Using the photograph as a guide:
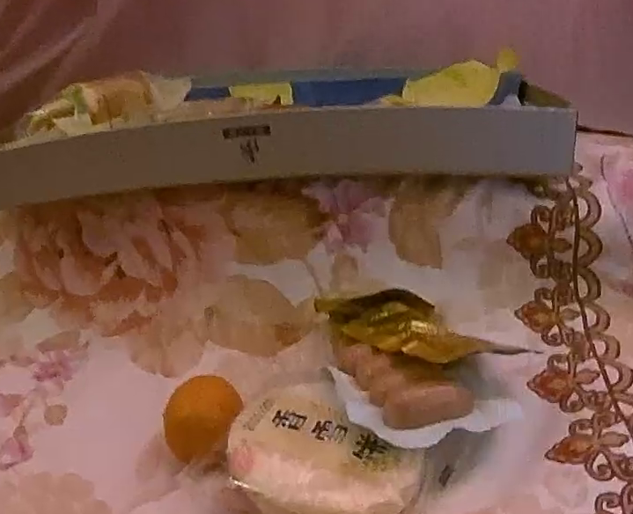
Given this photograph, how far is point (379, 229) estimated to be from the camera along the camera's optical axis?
1.177 ft

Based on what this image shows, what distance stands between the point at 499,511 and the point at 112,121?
12.74 inches

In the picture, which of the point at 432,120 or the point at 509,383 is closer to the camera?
the point at 509,383

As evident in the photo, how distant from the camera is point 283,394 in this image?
257mm

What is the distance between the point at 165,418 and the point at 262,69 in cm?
43.1

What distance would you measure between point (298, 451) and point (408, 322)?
0.089m

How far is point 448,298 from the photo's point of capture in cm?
35.0

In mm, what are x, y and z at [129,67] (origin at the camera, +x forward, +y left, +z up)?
(622, 185, 197)

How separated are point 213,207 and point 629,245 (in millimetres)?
232

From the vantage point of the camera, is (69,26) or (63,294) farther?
(69,26)

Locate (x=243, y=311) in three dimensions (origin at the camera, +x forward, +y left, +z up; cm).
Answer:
(35.0, 3.9, -2.9)

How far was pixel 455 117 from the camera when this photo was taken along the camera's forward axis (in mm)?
317

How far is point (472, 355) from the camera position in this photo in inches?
10.75

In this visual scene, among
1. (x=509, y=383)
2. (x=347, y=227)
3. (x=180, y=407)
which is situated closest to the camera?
(x=180, y=407)

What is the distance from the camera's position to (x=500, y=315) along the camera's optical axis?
0.334 metres

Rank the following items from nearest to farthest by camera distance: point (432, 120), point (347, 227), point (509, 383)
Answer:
point (509, 383)
point (432, 120)
point (347, 227)

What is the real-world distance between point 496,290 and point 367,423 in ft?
0.481

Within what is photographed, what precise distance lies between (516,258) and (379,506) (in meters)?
0.188

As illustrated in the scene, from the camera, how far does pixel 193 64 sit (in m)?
0.624

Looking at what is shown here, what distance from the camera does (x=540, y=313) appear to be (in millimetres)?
335

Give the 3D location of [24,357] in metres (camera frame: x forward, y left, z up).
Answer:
(0.338, 0.165, -0.049)

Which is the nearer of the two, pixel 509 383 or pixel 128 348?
pixel 509 383

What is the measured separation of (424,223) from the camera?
351 mm
